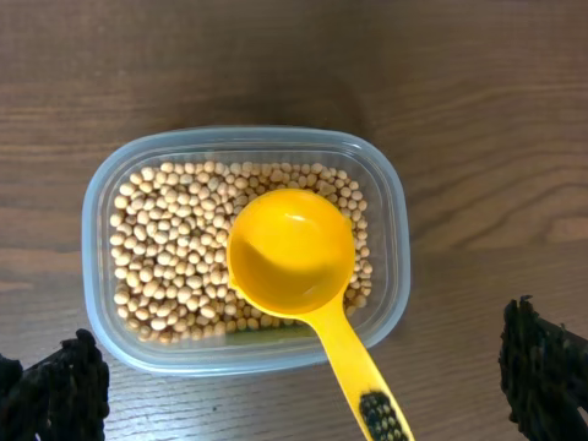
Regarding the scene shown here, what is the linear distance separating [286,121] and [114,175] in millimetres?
128

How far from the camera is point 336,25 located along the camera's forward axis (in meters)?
0.288

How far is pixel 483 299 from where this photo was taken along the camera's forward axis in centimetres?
29.7

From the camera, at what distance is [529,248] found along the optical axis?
307 millimetres

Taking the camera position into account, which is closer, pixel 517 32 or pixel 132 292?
pixel 132 292

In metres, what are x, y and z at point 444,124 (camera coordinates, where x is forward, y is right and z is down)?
(0.300, 0.113, -0.073)

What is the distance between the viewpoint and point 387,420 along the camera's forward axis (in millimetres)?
190

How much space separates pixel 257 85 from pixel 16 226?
179 millimetres

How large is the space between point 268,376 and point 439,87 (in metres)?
0.244

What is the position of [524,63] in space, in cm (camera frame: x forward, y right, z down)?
(31.7, 18.5, -12.6)

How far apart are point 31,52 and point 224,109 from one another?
0.414 ft

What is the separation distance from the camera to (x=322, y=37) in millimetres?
285

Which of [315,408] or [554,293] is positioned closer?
[315,408]

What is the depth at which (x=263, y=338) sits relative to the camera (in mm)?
204

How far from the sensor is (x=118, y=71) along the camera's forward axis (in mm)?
257

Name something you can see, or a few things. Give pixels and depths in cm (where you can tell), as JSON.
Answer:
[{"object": "yellow long-handled scoop", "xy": [290, 250], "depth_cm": 20.9}, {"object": "clear plastic tub", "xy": [391, 245]}]

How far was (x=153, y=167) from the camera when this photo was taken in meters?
0.203

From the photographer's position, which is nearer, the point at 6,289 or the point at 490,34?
the point at 6,289
